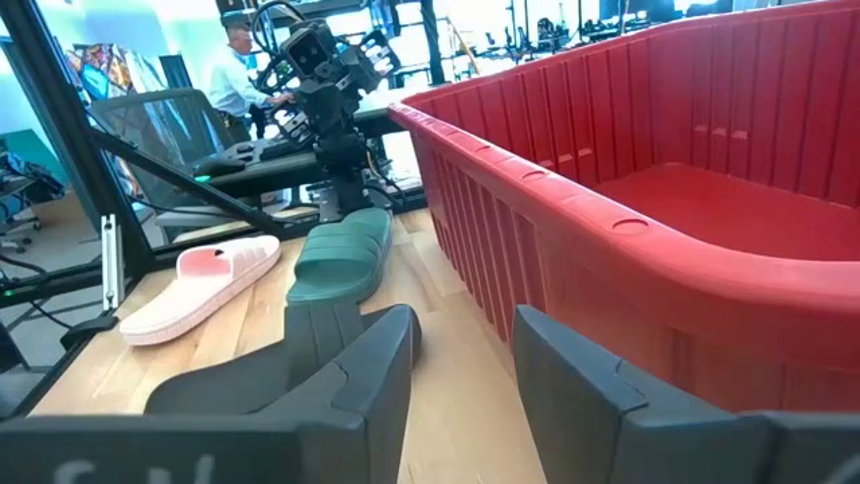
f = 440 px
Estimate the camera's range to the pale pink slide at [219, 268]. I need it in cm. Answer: 58.5 cm
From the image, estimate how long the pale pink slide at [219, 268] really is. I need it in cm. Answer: 21.8 cm
